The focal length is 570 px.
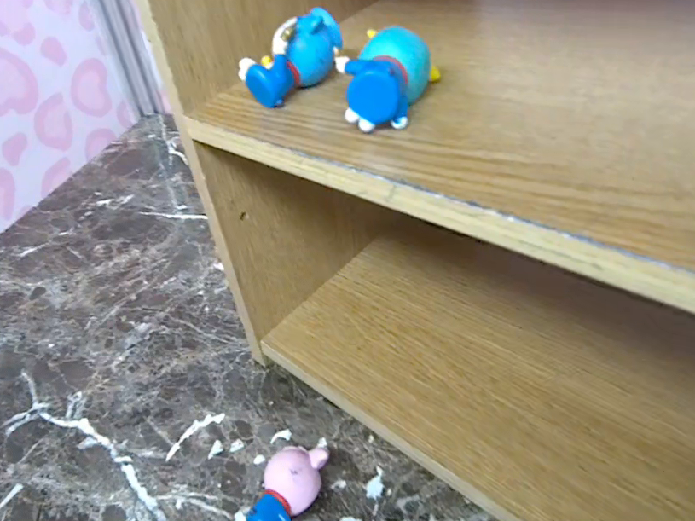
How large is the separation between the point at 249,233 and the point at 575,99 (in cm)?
18.2

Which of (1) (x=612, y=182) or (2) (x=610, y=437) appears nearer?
(1) (x=612, y=182)

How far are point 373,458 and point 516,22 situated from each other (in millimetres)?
219

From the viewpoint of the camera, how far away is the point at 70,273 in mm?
498

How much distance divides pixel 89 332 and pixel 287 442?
0.659 ft

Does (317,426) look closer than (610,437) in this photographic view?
No

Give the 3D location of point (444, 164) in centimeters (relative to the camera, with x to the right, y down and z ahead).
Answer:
(3.1, -3.0, 20.1)

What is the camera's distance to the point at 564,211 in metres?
0.17

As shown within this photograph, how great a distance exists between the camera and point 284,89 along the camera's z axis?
256 mm

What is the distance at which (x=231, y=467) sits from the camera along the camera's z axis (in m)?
0.33

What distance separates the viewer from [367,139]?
0.738 ft

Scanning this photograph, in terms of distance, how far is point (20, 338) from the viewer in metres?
0.44

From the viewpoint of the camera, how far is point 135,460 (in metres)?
0.34

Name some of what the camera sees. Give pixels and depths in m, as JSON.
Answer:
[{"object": "pink-headed toy", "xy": [286, 489], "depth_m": 0.286}]

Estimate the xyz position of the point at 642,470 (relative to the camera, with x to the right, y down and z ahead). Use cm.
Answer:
(12.6, 8.6, 27.9)

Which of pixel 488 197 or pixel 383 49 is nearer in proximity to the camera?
pixel 488 197

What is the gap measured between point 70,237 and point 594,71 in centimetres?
48.7

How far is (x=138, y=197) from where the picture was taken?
23.04 inches
